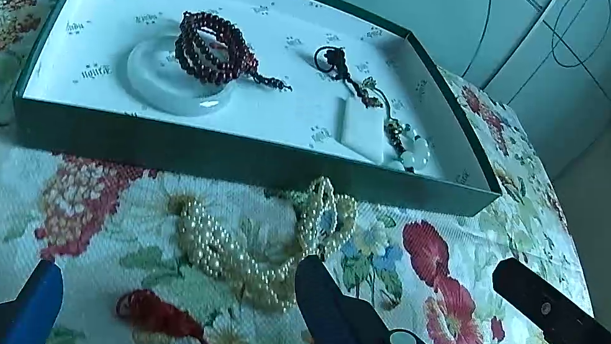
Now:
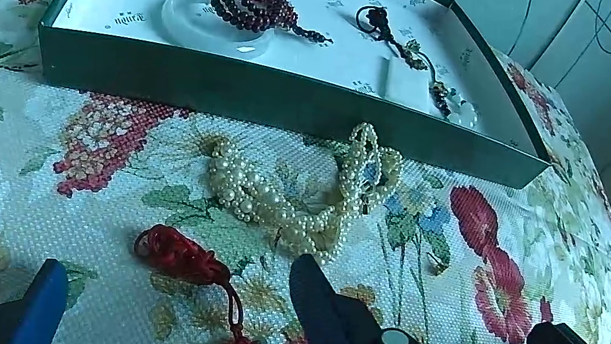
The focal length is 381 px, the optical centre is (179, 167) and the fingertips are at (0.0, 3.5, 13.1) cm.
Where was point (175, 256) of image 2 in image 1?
[153, 314]
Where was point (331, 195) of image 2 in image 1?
[290, 246]
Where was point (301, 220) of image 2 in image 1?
[264, 275]
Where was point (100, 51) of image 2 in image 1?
[74, 120]
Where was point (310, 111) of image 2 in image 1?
[270, 165]
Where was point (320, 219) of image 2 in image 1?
[280, 271]
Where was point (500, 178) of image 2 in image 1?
[452, 210]
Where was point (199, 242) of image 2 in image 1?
[173, 300]
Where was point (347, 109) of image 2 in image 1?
[305, 166]
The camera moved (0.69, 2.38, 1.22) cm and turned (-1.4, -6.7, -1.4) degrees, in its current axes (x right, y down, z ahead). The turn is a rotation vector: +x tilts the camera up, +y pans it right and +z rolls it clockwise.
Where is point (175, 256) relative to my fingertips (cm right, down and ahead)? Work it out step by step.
Match in image 1: (153, 314)
Lens distortion: too large to triangulate
Estimated depth ≈ 12.9 cm
Right of the camera = (x − centre x) × depth ÷ focal length = (175 − 179) × 12.9 ÷ 381 = -0.1 cm
Down from the camera = (y − centre y) × depth ÷ focal length = (256 − 167) × 12.9 ÷ 381 = 3.0 cm
Offset = (right, down, depth) − fingertips = (-0.1, 3.0, 12.9) − (0.0, 3.5, 13.1) = (-0.1, -0.5, -0.2) cm
Between the fingers? yes
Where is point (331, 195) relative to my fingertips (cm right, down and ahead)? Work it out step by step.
Match in image 1: (290, 246)
Lens distortion: small
Corrected for the turn = (290, 246) rotated by (1.4, 6.7, 1.4) degrees = (338, 243)
Disparity in y = 243 − 195 = 48 px
Pixels from centre = 243 − 167 = 76 px
Depth = (focal length × move down − pixels from centre × move ahead) ÷ disparity = (381 × 2.38 − 76 × 1.22) ÷ 48 = (906.78 − 92.72) ÷ 48 = 814.06 ÷ 48 = 17.0 cm
Right of the camera ≈ 7.2 cm
Down from the camera ≈ 1.3 cm
Offset = (right, down, depth) − fingertips = (7.2, 1.3, 17.0) − (0.0, 3.5, 13.1) = (7.2, -2.2, 3.9) cm
Between the fingers? no
